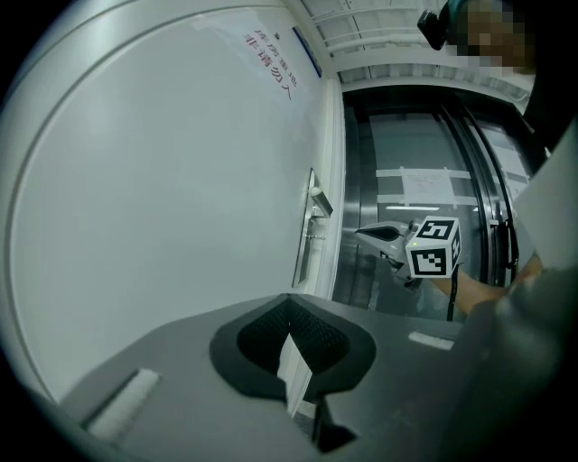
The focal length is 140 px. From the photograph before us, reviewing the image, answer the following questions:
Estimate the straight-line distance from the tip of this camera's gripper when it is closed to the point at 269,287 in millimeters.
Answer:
154

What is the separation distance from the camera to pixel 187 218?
12.2cm

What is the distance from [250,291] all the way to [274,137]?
27.5cm

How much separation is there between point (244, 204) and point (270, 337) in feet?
0.529

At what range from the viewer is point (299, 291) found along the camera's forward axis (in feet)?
1.154

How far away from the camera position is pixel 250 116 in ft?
0.566

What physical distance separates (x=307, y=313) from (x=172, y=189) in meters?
0.157

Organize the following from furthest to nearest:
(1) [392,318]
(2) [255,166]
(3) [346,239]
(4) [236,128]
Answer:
(3) [346,239]
(2) [255,166]
(4) [236,128]
(1) [392,318]

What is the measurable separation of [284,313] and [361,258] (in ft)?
2.381

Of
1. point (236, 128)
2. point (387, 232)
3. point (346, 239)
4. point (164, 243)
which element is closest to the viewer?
point (164, 243)

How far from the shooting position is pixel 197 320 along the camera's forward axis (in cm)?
6.1

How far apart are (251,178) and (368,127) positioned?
1144 millimetres

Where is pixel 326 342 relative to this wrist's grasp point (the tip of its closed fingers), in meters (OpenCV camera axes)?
(0.014, 0.012, -0.046)

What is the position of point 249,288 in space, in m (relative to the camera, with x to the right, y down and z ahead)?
(-0.061, 0.094, 0.203)

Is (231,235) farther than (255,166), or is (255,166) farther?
(255,166)

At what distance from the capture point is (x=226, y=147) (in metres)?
0.150

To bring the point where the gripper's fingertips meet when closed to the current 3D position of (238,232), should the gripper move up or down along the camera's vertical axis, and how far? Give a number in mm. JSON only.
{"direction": "up", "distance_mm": 50}

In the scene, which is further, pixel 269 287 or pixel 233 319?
pixel 269 287

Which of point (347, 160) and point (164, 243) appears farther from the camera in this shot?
point (347, 160)

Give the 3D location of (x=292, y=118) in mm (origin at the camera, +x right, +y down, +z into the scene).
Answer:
(10, -263, 269)

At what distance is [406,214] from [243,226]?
83.4cm

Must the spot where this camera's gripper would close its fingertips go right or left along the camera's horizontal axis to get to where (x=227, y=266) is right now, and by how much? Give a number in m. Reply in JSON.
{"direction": "left", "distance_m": 0.088}

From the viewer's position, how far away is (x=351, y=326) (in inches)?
2.37

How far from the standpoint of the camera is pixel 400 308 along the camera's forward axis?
0.527 m

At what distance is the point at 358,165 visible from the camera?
687 millimetres

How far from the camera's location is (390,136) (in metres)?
0.713

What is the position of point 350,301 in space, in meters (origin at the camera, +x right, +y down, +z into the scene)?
(0.345, 0.398, 0.658)
